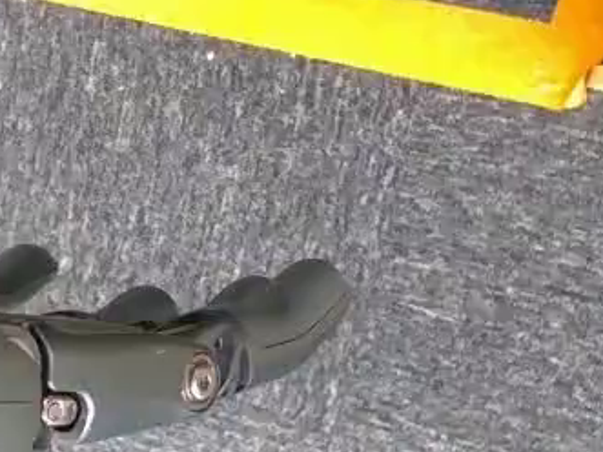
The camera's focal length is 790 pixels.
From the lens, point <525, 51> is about 63.1 centimeters away.
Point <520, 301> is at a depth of 67.1 centimeters.
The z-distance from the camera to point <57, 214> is 72.9 centimeters.
